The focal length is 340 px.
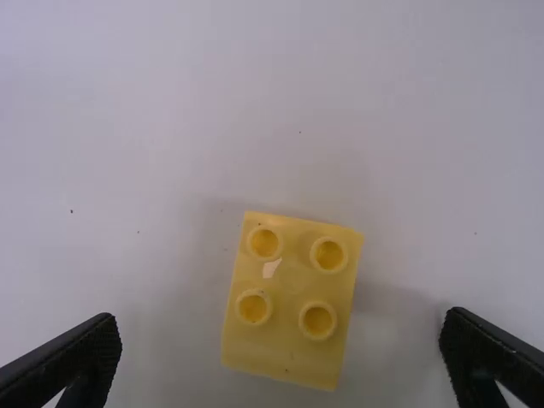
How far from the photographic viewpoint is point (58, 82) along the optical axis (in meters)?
0.125

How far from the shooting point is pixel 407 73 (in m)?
0.109

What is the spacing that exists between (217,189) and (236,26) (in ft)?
0.192

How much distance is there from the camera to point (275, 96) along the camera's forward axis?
0.114 meters

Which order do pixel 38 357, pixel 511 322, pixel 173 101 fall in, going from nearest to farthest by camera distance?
pixel 38 357, pixel 511 322, pixel 173 101

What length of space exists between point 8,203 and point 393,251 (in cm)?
13.6

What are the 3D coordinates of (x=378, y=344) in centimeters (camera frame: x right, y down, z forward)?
(3.3, 4.3, 10.1)

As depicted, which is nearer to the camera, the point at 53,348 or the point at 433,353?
the point at 53,348

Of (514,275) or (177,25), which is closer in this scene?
(514,275)

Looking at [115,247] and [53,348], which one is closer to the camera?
[53,348]

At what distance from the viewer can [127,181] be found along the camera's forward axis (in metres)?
0.117

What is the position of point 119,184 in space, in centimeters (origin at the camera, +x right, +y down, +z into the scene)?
(-5.3, -0.7, 11.8)

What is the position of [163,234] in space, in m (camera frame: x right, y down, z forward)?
(-0.037, 0.010, 0.114)

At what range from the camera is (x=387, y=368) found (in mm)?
100

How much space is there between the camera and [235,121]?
0.115 m

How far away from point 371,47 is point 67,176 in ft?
0.379

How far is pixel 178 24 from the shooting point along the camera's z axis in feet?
0.397

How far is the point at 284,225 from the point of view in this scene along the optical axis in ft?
0.295

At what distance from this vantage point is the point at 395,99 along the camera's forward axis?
0.356ft

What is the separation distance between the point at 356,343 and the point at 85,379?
7.5 centimetres

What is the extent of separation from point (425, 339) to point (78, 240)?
0.392ft

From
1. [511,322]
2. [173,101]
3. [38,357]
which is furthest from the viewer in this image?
[173,101]

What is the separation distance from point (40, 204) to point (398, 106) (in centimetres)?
12.9
